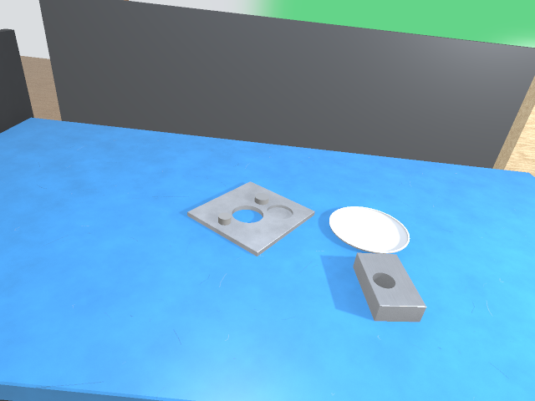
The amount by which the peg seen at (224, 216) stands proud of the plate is 1 centimeter.
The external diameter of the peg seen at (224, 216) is 2 centimeters.
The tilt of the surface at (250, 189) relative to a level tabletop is 0°.
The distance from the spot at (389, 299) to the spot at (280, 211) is 26 centimeters.
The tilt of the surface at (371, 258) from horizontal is 0°.
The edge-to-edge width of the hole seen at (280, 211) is 5 centimeters.
